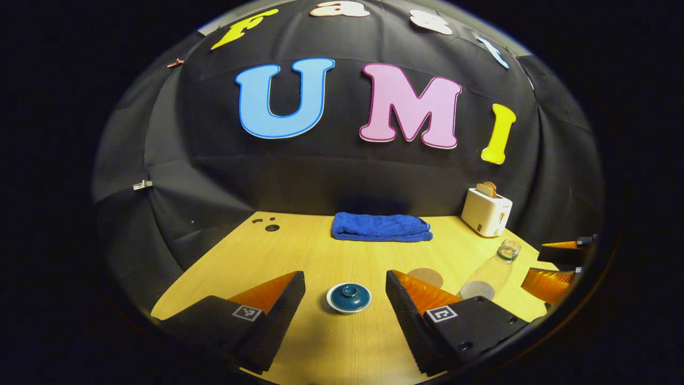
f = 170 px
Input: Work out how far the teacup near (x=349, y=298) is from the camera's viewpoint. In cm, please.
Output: 24.7cm.
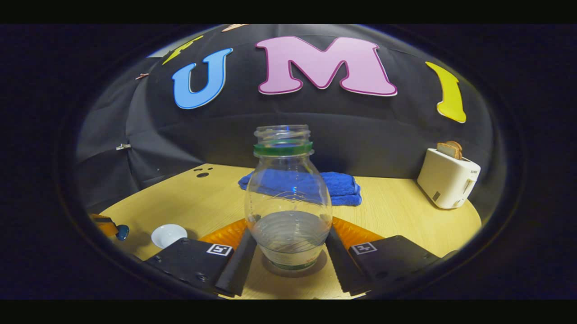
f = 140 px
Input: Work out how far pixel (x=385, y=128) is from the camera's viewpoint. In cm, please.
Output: 28.1cm.
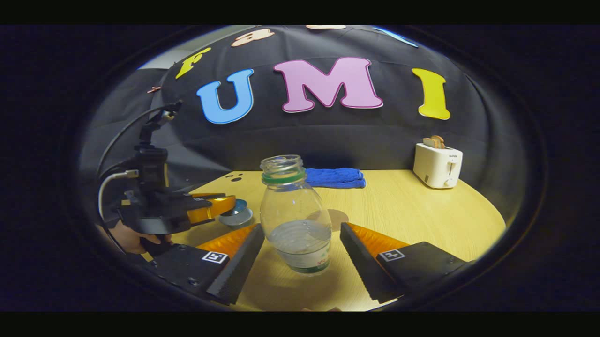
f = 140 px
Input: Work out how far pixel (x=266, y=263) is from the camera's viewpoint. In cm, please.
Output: 19.4cm.
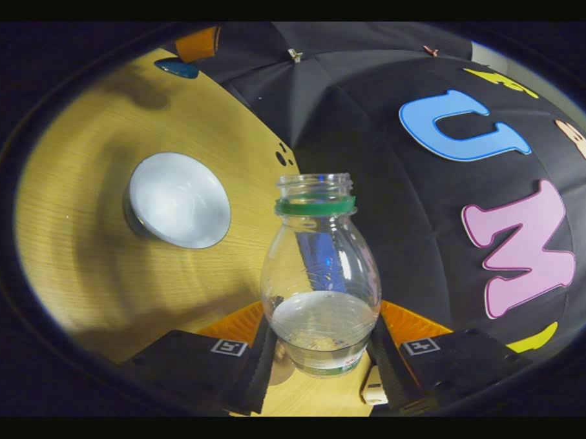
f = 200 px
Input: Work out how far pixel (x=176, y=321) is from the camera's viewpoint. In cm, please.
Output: 10.1cm.
